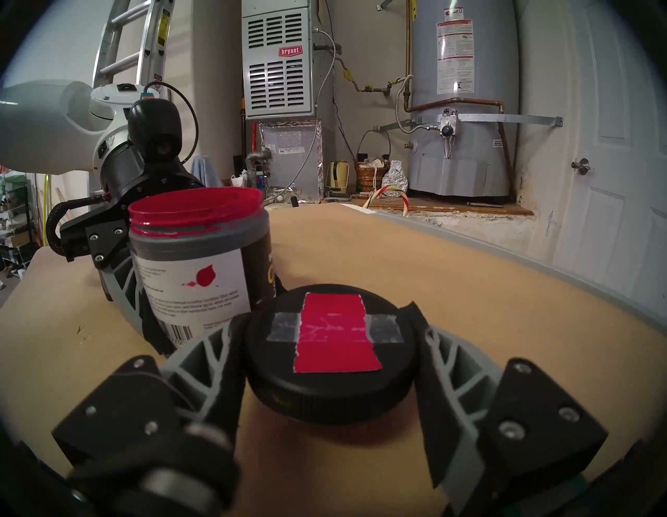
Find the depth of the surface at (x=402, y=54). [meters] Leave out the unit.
1.56
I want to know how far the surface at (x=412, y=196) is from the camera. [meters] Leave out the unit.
1.53
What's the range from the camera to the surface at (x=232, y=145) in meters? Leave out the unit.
1.60
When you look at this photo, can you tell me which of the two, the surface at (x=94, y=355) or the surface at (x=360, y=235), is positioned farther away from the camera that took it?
surface at (x=360, y=235)
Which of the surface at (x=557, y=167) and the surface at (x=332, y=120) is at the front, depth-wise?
surface at (x=557, y=167)
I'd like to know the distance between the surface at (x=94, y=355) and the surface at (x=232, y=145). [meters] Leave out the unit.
1.74
